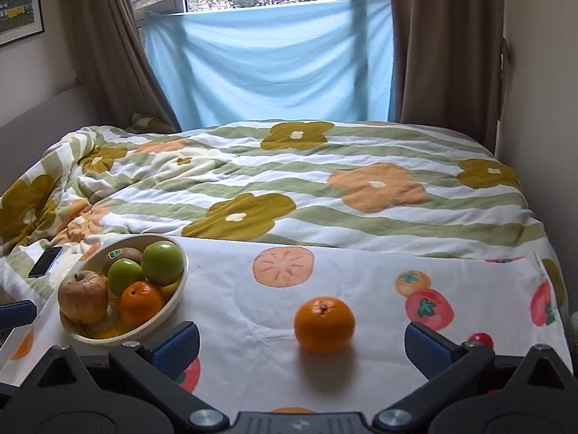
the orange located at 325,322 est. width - 5.7 centimeters
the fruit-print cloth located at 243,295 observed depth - 38.2 centimeters
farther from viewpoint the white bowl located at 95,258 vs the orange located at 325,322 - the white bowl
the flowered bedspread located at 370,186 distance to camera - 88.3 centimeters
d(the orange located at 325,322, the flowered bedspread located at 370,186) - 66.3 centimeters
